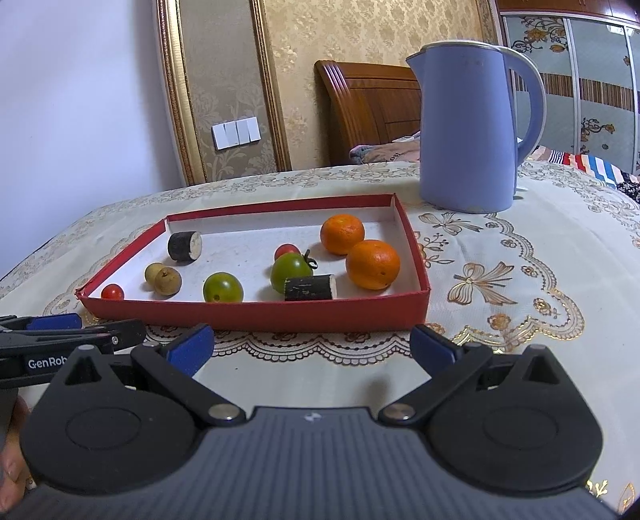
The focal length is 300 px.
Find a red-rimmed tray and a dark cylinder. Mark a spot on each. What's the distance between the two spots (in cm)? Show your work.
Red-rimmed tray: at (255, 315), depth ≈ 19.5 cm
Dark cylinder: at (184, 247), depth ≈ 31.2 cm
Difference in the image plane ≈ 11.5 cm
Depth difference = 31.2 - 19.5 = 11.7 cm
Straight-line distance = sqrt(difference in the image plane^2 + depth difference^2) = sqrt(11.5^2 + 11.7^2) = 16.4 cm
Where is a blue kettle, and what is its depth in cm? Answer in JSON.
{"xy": [468, 131], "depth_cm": 31.5}
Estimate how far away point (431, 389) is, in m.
0.063
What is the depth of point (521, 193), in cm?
39.0
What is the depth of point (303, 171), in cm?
63.5
